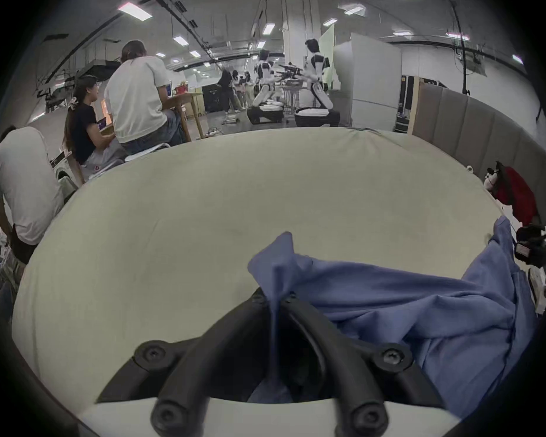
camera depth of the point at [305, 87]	232.0 cm
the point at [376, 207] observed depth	23.0 cm
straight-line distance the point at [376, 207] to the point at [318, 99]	276.1 cm
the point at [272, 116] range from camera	282.6 cm
